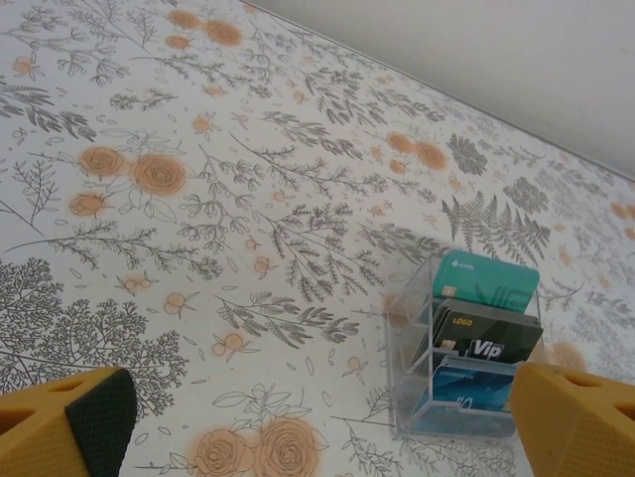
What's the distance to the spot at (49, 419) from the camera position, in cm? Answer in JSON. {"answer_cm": 6.7}
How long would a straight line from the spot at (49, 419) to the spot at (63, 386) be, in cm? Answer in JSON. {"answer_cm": 1.5}
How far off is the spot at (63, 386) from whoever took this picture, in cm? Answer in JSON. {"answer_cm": 8.1}
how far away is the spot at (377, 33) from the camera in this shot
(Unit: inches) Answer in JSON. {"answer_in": 20.8}
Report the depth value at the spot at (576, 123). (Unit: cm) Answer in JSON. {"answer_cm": 60.5}
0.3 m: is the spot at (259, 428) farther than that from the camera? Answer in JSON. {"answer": false}
